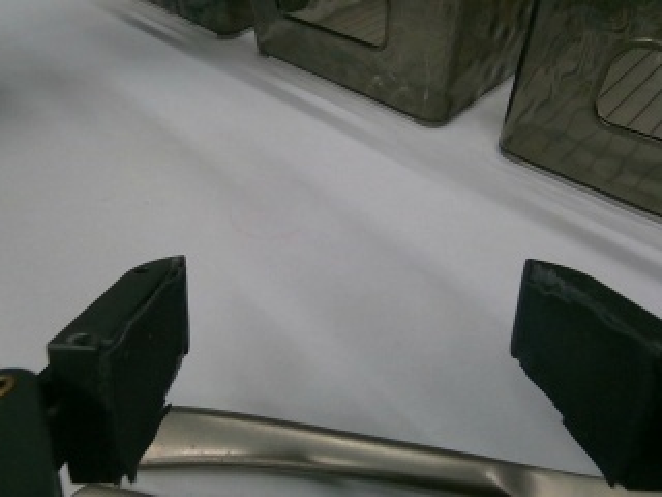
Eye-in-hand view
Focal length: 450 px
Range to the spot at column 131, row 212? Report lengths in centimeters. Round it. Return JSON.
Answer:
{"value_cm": 20}
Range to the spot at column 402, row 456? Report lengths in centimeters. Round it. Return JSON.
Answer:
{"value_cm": 12}
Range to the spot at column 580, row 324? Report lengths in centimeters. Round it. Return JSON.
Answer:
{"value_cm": 8}
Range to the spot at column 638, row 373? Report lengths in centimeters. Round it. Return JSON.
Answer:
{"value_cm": 7}
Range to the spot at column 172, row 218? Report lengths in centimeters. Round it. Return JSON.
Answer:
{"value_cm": 20}
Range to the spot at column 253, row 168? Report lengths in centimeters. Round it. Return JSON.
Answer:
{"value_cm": 22}
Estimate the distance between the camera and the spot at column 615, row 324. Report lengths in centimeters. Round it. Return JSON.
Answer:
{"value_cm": 7}
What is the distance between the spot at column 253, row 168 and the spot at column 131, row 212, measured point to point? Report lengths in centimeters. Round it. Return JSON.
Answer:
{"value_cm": 6}
